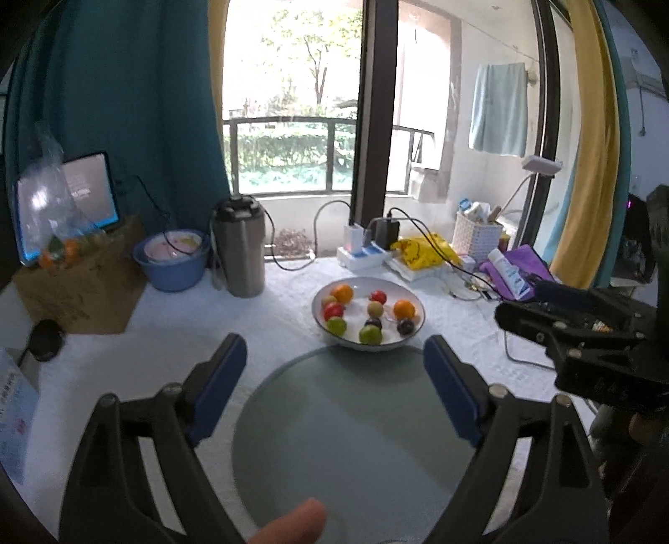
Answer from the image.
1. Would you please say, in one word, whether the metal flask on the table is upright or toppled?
Upright
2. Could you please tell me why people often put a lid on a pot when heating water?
A lid traps heat and steam, so the water boils faster and uses less energy.
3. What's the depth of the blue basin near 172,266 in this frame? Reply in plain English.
The blue basin near 172,266 is at a depth of 377 mm.
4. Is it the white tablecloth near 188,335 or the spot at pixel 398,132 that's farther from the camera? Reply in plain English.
Between the white tablecloth near 188,335 and the spot at pixel 398,132, the greater distance from the camera belongs to the spot at pixel 398,132.
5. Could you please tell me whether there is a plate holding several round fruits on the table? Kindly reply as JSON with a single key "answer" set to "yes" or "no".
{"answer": "yes"}
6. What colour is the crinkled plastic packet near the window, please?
Bright yellow
